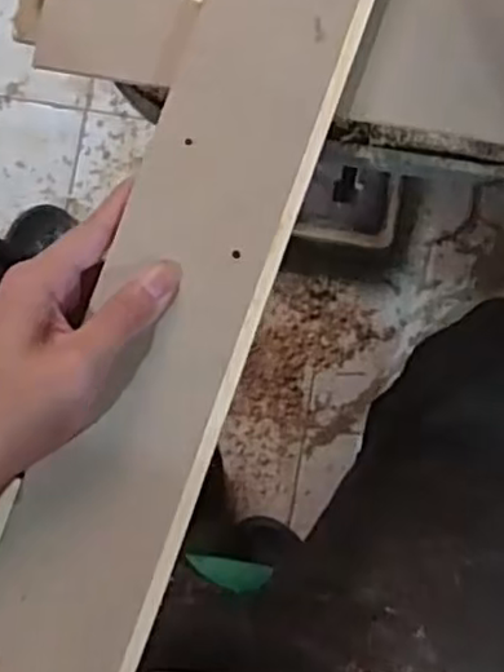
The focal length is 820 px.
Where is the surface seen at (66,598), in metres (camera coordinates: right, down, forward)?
(-0.080, 0.111, 0.360)

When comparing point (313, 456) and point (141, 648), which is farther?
point (313, 456)

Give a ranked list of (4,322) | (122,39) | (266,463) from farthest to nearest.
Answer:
(266,463) > (122,39) > (4,322)

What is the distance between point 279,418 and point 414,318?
0.181 m

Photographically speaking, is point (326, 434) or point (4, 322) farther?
point (326, 434)

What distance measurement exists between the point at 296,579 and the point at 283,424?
368mm

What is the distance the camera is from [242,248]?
35.7 cm

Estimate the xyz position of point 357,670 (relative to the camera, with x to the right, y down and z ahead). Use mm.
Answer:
(58, 187, 495)

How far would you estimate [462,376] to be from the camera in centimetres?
58.8

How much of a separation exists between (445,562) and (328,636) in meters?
0.082

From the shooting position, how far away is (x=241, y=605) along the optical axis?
1.689ft

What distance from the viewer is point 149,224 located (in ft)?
1.169

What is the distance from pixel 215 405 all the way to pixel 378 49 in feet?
0.587

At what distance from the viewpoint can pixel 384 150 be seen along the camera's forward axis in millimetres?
400

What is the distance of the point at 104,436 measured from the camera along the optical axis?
35.6 centimetres

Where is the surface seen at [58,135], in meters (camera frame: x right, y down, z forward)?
(-0.215, -0.223, 0.879)

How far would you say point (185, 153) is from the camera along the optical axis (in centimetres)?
35.6

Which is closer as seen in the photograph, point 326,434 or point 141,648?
point 141,648

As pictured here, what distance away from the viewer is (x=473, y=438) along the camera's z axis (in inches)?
21.82

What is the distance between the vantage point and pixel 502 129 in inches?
14.84

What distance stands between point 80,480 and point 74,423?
3.3 centimetres

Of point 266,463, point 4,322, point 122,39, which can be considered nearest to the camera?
point 4,322

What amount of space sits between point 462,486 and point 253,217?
0.878 feet
